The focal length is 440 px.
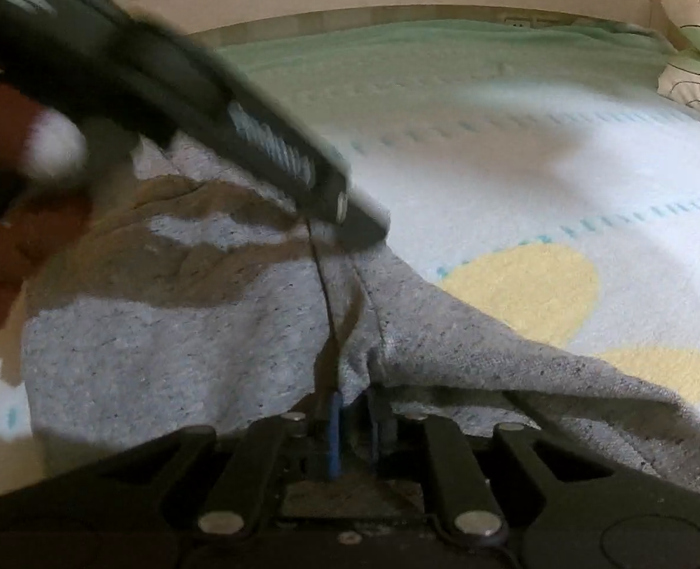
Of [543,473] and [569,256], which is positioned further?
[569,256]

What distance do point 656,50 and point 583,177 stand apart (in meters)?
0.79

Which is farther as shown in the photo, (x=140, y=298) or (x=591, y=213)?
(x=591, y=213)

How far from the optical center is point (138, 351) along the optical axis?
0.16 metres

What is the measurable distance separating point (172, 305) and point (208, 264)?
24 mm

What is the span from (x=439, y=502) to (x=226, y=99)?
0.373 feet

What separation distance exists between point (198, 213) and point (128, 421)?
0.10 metres

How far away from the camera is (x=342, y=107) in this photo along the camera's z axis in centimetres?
38.2

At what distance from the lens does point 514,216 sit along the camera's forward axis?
240 millimetres

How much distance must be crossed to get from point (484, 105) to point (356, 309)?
318mm

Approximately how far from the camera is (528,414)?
4.96 inches

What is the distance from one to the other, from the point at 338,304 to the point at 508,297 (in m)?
0.09

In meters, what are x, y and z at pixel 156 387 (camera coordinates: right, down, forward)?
(-0.072, 0.038, 0.148)

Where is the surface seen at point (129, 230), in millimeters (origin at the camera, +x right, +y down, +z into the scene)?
(-107, -27, 192)

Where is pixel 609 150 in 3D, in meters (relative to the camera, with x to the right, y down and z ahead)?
(0.217, -0.113, 0.308)

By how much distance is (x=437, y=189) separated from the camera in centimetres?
26.5

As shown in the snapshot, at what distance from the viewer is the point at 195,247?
0.619 feet

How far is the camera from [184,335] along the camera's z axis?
160 mm

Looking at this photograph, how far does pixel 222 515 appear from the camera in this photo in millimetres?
56

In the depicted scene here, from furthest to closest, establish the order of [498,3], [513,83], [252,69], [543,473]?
[498,3]
[252,69]
[513,83]
[543,473]

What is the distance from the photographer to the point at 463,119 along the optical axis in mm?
351

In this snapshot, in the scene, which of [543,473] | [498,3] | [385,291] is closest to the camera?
[543,473]

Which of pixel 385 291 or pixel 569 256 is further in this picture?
pixel 569 256
